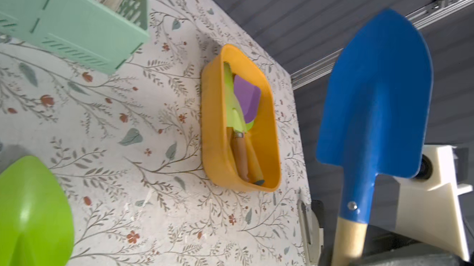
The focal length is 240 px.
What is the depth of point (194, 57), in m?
0.437
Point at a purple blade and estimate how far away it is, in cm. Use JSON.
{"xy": [246, 97], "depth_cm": 49.0}
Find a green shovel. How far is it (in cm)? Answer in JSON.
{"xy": [20, 226], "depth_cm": 20.0}
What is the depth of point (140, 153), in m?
0.303
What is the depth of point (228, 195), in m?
0.419
